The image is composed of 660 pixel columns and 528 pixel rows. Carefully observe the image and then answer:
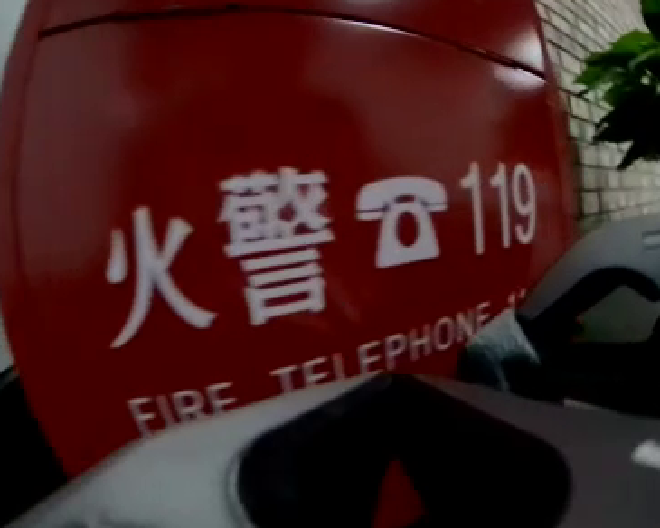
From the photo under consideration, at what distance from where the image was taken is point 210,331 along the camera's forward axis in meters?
0.104

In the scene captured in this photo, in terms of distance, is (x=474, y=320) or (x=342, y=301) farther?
(x=474, y=320)

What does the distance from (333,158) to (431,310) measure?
8.7cm

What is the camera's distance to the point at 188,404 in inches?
4.11

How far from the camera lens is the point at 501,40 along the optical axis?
0.400 feet

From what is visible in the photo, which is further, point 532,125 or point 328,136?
point 532,125

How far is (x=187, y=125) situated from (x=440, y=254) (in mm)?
124

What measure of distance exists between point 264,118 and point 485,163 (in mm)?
116

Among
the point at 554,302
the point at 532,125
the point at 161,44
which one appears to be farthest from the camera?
the point at 532,125

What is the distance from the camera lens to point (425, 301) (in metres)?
0.129

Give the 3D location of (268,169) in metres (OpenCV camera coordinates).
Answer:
(-0.024, -0.036, 0.102)

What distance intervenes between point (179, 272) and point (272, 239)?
0.120ft

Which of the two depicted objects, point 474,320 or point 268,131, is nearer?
point 268,131

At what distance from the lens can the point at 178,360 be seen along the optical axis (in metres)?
0.102

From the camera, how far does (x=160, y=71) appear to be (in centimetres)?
8.5

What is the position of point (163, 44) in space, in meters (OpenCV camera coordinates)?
(-0.069, -0.083, 0.083)

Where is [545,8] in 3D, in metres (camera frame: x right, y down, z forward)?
(0.486, -0.615, 0.358)

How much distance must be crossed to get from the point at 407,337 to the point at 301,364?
0.172 ft

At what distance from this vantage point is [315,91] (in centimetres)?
10.2

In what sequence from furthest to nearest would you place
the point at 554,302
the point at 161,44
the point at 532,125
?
the point at 532,125 → the point at 554,302 → the point at 161,44

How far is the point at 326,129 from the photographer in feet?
0.345

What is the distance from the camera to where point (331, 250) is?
113 millimetres
